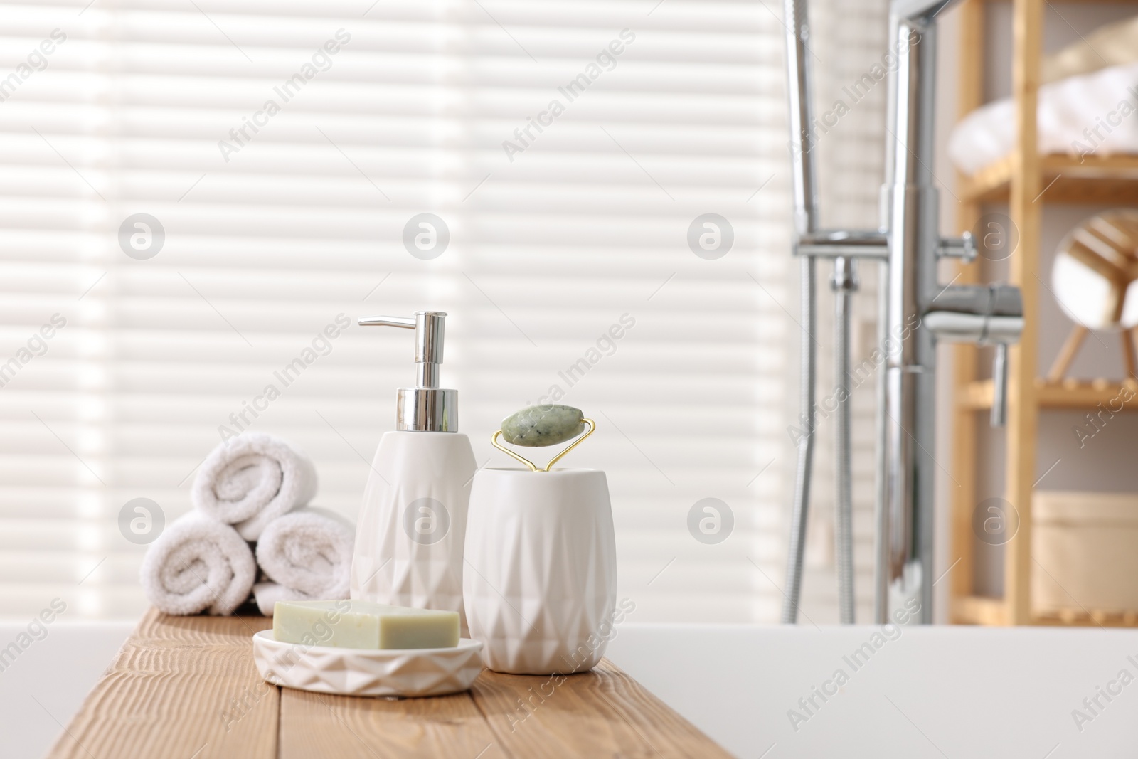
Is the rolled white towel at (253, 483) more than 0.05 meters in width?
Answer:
Yes.
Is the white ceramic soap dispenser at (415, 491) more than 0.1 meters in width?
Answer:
No.
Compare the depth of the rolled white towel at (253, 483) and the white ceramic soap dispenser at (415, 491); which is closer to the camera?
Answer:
The white ceramic soap dispenser.
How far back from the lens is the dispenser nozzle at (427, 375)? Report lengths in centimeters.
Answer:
101 centimeters.
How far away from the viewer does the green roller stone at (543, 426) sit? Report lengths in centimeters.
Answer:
93 centimeters.
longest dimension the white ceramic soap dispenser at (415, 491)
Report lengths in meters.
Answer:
0.18 meters.
